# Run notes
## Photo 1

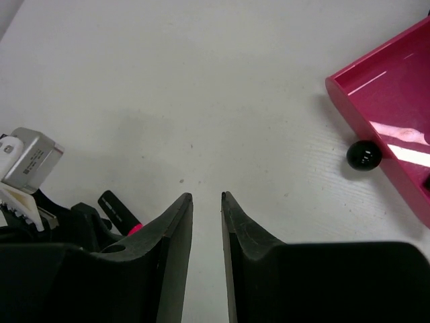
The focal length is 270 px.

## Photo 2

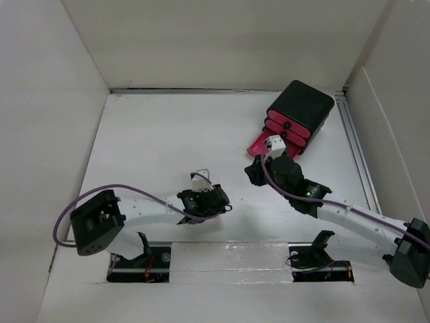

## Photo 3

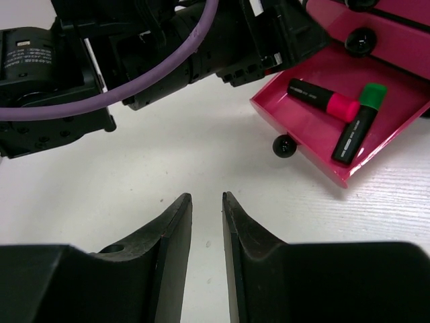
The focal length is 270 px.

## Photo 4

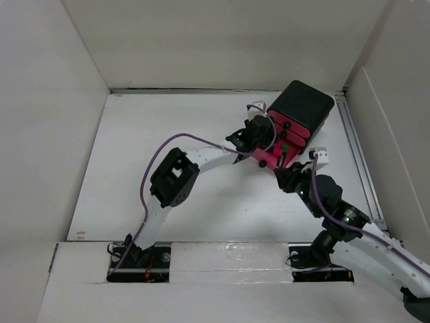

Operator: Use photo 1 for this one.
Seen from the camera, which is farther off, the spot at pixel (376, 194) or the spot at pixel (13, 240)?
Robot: spot at pixel (376, 194)
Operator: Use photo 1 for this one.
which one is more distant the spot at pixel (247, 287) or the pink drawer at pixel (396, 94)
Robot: pink drawer at pixel (396, 94)
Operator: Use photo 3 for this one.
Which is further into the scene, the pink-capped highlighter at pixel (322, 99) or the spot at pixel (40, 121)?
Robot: pink-capped highlighter at pixel (322, 99)
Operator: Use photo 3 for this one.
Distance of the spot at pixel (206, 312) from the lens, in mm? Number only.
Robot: 322
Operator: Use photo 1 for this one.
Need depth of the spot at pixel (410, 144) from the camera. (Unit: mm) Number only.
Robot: 261
